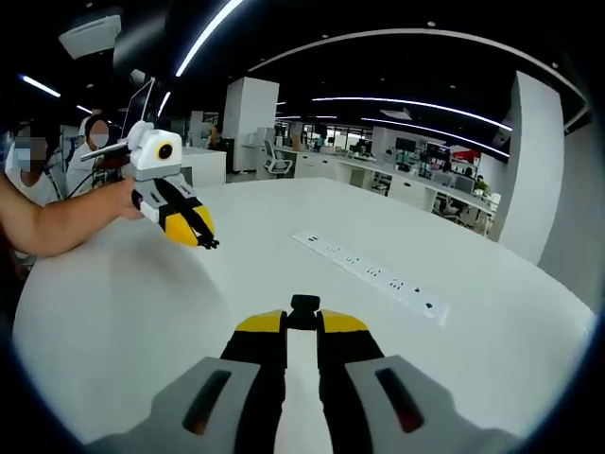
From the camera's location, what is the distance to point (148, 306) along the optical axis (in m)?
0.168

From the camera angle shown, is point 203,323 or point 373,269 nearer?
point 203,323

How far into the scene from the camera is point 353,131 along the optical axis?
4.733 m

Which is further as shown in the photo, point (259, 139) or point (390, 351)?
point (259, 139)

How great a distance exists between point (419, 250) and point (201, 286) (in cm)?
43.1

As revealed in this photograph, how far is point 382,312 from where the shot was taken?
21.9 centimetres

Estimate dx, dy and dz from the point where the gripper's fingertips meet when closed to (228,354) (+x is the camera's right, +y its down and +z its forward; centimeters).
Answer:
(-4.1, -0.3, -6.2)

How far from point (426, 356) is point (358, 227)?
358mm

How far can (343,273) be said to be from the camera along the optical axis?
0.294 meters

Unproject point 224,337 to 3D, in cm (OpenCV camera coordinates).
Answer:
(-7.5, 10.8, 16.4)

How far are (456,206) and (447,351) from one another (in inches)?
146.97

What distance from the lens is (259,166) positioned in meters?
3.997

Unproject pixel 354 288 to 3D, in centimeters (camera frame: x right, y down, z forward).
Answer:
(7.5, 8.5, 26.4)

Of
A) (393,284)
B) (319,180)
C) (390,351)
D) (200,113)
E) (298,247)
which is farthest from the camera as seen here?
(200,113)

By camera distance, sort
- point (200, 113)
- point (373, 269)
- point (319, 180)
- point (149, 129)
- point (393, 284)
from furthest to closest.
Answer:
1. point (200, 113)
2. point (319, 180)
3. point (373, 269)
4. point (393, 284)
5. point (149, 129)

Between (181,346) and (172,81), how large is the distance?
19.578ft

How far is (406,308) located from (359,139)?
5.290 m

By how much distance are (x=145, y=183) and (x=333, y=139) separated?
16.591ft

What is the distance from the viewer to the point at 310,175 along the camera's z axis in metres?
2.983

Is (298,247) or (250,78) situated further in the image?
(250,78)

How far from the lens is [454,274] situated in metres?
0.306

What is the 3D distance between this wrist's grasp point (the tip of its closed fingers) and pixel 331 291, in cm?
13.1

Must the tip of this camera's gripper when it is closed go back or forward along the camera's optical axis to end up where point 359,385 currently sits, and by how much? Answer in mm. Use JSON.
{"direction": "back", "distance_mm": 79}

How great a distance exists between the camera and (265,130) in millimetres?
3788

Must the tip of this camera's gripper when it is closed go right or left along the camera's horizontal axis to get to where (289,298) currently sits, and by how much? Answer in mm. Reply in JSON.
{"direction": "left", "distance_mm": 25}

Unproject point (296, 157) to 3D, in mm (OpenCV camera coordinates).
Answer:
(-79, -1182, 3257)

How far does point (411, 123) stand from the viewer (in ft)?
13.629
